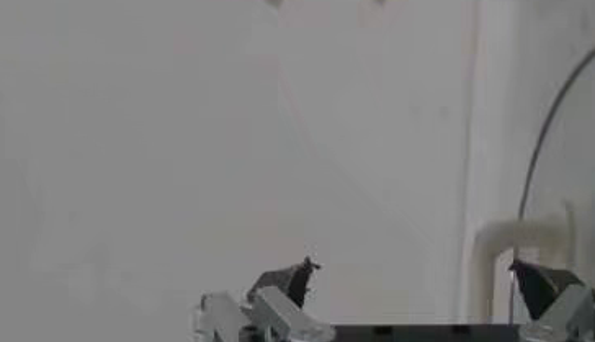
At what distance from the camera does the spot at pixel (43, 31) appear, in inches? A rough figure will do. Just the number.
25
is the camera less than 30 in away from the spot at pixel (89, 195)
Yes.
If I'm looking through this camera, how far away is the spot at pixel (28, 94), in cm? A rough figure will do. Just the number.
63
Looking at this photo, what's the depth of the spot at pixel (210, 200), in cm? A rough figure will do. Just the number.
62
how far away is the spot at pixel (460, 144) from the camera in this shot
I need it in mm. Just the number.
605
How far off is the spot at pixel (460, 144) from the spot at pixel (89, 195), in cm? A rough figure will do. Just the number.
42
